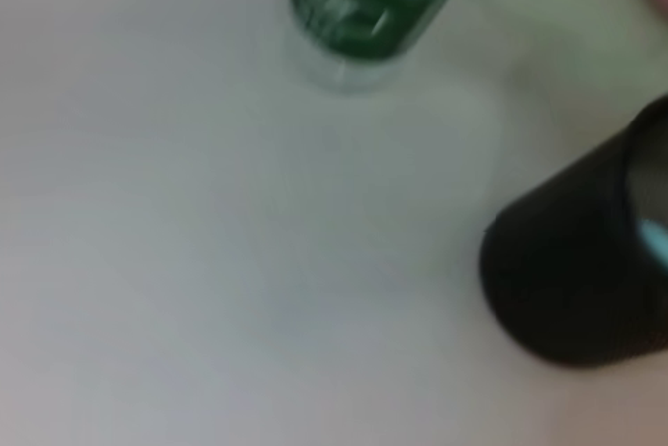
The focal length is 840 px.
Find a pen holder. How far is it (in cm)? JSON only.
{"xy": [610, 253], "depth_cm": 26.7}
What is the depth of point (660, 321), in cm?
28.1
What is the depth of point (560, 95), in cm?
40.1
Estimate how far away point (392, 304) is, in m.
0.339
